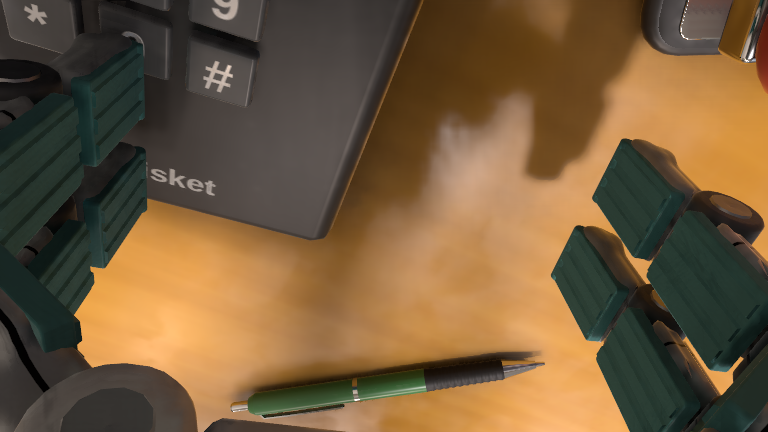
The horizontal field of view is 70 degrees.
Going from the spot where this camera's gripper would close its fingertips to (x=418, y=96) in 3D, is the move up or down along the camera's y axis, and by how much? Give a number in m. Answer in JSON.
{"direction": "up", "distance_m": 0.026}

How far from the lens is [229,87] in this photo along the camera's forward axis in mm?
131

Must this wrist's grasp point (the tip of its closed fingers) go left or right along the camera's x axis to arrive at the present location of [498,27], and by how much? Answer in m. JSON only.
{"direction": "right", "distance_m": 0.036}

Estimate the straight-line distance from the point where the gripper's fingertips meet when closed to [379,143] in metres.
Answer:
0.04

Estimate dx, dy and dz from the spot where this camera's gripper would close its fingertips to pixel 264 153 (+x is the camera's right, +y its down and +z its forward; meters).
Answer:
(-0.031, -0.006, 0.004)

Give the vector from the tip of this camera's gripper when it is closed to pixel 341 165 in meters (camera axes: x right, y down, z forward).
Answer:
(-0.010, -0.002, 0.006)

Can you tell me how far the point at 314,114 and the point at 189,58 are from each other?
3.2cm

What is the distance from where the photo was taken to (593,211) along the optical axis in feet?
0.65

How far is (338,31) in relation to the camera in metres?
0.12

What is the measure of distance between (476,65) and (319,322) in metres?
0.12

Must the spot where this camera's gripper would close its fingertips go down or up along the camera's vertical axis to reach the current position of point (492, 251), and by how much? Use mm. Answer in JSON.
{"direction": "down", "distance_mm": 25}

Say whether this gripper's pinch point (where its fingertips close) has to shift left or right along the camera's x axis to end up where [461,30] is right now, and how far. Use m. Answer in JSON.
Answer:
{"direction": "right", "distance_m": 0.025}

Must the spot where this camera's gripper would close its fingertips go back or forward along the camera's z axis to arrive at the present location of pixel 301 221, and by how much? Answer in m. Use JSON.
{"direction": "forward", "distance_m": 0.025}

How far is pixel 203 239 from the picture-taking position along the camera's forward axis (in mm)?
205

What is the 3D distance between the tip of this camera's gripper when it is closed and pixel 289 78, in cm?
3.4

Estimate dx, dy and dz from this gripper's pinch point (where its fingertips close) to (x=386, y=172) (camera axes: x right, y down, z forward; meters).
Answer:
(0.003, -0.003, 0.041)

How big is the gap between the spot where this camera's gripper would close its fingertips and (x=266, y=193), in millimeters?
38

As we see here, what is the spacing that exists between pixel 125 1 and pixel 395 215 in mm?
110

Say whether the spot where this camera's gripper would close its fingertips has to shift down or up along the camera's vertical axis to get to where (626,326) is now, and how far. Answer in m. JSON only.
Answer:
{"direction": "down", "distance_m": 0.038}

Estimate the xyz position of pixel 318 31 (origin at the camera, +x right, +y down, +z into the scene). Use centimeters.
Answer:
(-1.5, -4.1, 12.3)
